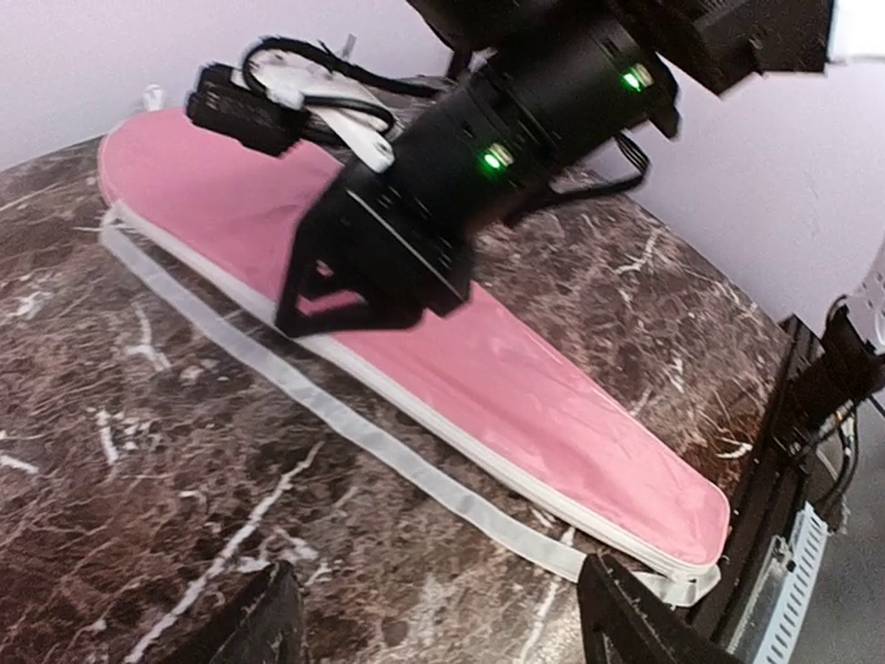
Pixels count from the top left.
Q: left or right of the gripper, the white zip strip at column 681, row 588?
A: right
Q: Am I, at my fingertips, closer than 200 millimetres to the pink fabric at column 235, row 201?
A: No
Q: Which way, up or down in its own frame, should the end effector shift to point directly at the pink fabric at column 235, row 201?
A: up
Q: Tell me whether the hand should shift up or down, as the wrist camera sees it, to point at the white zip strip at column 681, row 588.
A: down
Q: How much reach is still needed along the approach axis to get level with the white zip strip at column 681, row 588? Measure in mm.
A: 104
